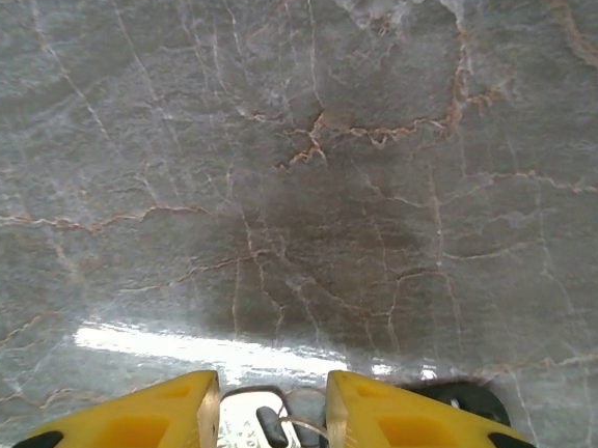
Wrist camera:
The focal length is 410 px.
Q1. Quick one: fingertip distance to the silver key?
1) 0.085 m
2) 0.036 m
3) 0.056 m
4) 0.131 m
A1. 2

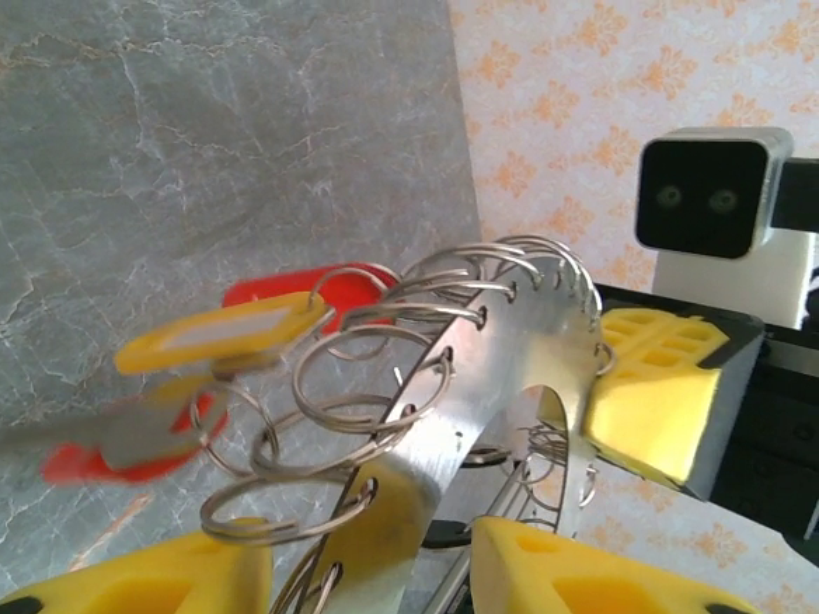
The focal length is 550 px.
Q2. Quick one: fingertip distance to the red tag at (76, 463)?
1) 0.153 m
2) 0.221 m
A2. 1

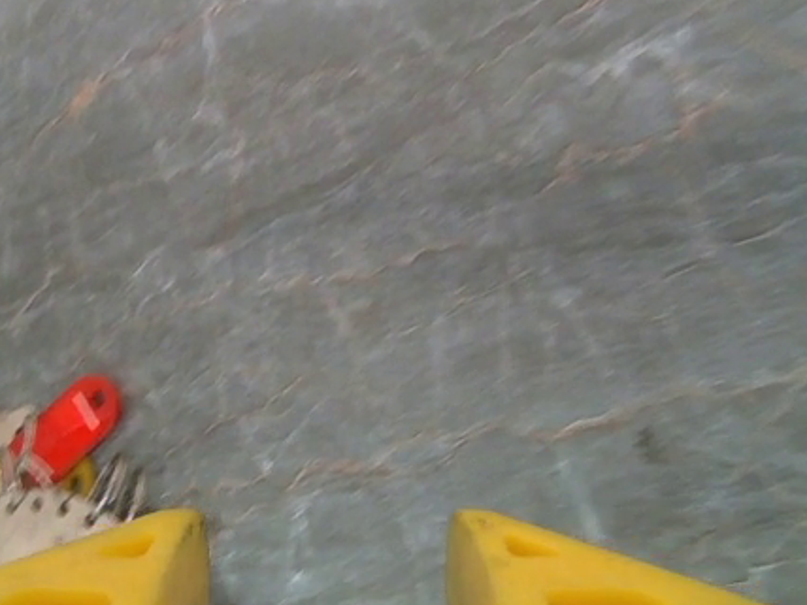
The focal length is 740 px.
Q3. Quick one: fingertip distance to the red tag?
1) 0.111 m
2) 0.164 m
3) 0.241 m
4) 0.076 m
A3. 2

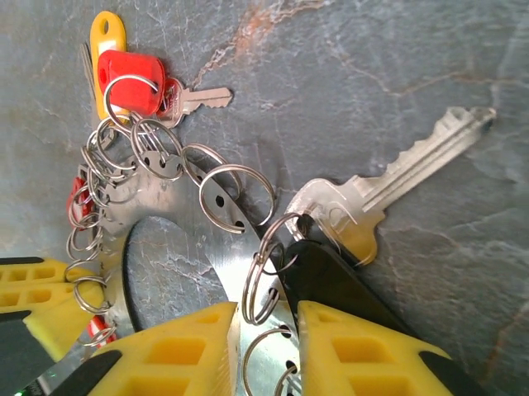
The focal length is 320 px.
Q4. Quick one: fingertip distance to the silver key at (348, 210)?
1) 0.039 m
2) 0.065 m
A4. 1

